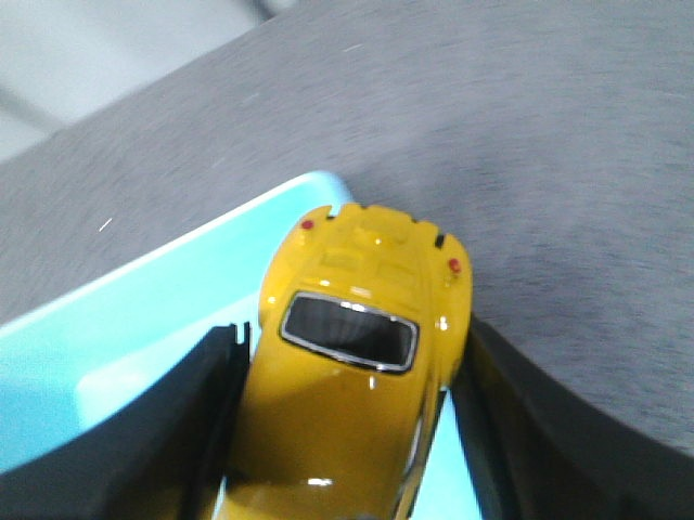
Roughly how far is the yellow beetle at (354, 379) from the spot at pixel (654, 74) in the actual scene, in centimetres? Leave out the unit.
35.2
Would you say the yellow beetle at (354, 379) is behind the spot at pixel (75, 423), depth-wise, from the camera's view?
No
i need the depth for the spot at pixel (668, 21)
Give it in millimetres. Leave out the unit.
362
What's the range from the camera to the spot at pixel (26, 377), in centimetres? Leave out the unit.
31.5
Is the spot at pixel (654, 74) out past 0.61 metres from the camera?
No
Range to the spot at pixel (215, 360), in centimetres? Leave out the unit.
9.8
